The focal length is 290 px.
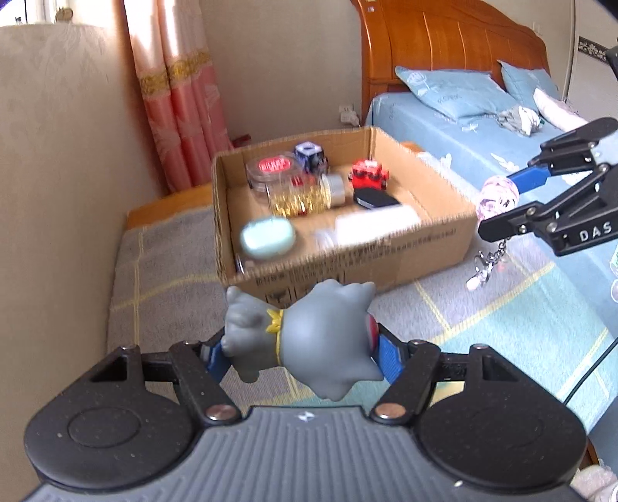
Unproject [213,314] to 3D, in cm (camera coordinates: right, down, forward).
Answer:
(-9.2, 5.4, 27.2)

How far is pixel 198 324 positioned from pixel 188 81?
56.9 centimetres

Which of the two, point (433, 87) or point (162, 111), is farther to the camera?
point (433, 87)

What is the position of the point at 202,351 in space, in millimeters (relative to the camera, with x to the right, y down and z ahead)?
(-39, 35, 101)

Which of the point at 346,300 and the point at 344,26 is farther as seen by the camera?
the point at 344,26

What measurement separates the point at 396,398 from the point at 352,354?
49 millimetres

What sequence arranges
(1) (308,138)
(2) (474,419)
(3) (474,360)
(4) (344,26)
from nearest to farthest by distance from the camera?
(2) (474,419), (3) (474,360), (1) (308,138), (4) (344,26)

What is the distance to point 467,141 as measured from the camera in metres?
0.792

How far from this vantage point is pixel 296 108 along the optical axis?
129.7 centimetres

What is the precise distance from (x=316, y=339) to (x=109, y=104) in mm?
555

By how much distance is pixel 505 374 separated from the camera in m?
0.070

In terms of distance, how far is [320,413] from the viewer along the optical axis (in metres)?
0.061

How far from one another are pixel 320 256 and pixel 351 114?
141.2cm

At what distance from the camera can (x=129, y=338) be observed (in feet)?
0.842

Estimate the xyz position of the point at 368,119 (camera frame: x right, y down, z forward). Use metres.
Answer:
(0.301, -0.672, 1.238)

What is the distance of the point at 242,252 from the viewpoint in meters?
0.303

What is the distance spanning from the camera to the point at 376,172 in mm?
362

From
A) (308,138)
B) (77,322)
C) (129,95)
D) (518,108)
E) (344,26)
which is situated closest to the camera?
(77,322)

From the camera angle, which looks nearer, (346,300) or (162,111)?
(346,300)

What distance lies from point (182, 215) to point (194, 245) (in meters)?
0.079

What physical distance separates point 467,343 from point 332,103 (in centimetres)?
141.3

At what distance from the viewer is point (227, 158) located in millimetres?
380

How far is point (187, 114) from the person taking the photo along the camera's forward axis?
579mm
